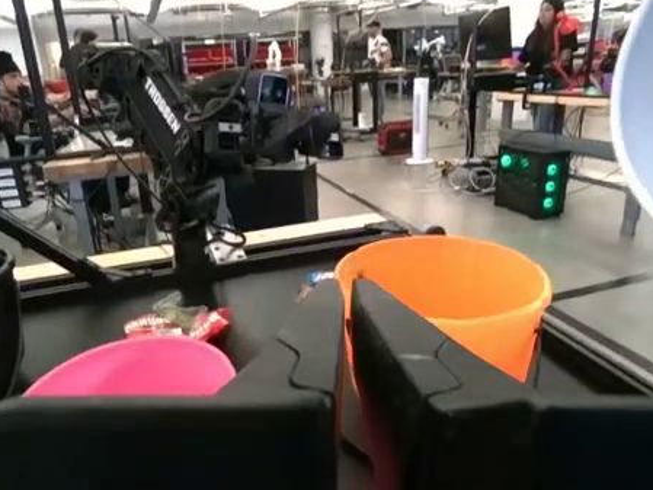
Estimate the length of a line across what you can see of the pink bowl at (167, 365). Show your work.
Actual size ≈ 12.7 cm
Opposite edges: (57, 367), (231, 365)
Size in pixels = √((231 − 57)² + (367 − 365)²) = 174 px
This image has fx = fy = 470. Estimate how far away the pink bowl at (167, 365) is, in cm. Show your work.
Distance = focal length × actual size / size in pixels = 470 × 12.7 / 174 = 34.3 cm
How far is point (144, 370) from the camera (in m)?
0.371
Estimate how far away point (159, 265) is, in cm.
77.3
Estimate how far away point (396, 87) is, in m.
5.459
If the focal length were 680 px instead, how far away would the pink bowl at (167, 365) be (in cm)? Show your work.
Distance = focal length × actual size / size in pixels = 680 × 12.7 / 174 = 49.6 cm
